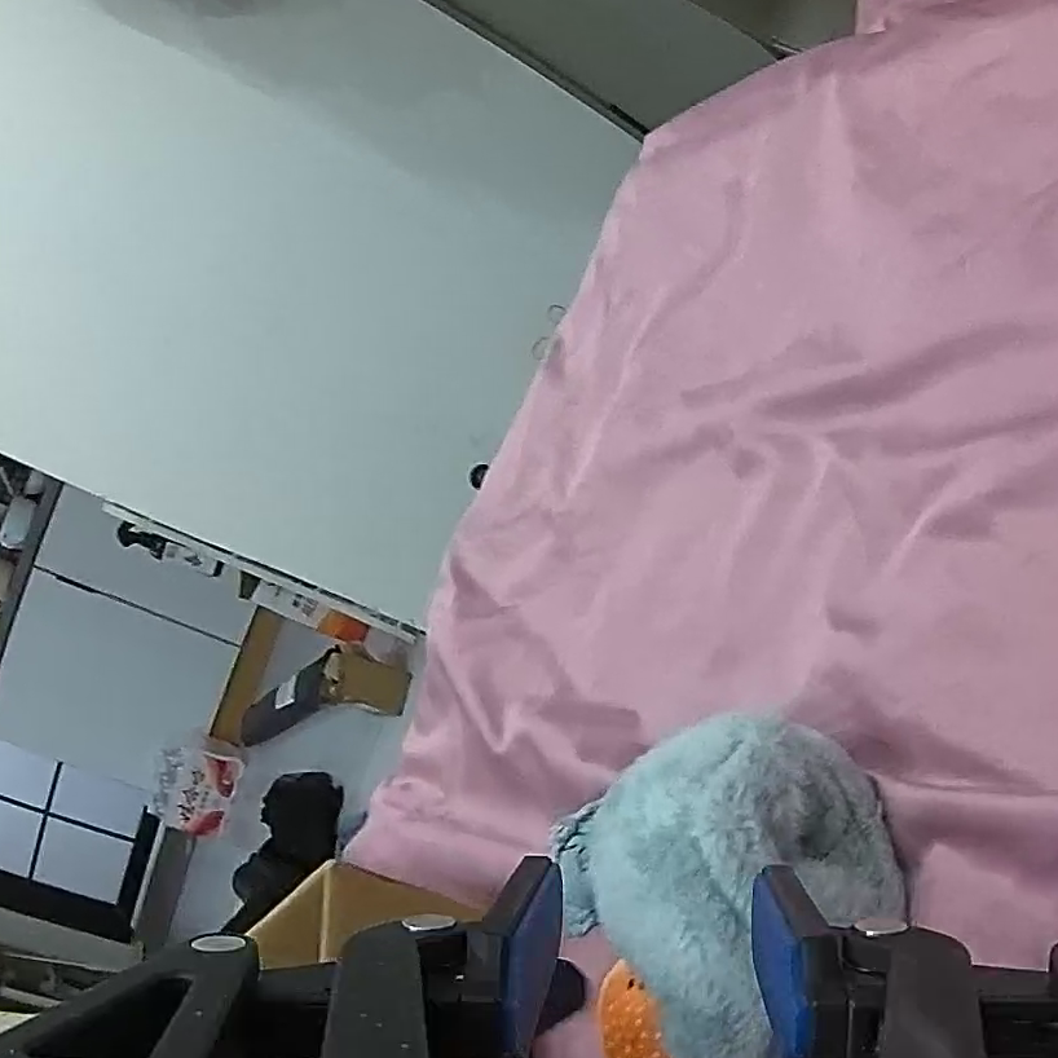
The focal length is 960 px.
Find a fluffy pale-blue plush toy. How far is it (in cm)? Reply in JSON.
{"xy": [660, 863], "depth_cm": 23.1}
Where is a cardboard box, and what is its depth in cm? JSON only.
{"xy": [351, 893], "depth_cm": 35.6}
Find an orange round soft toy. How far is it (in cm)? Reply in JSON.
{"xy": [630, 1032], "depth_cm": 28.5}
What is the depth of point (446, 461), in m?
1.468
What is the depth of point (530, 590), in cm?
48.0
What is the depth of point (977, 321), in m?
0.293
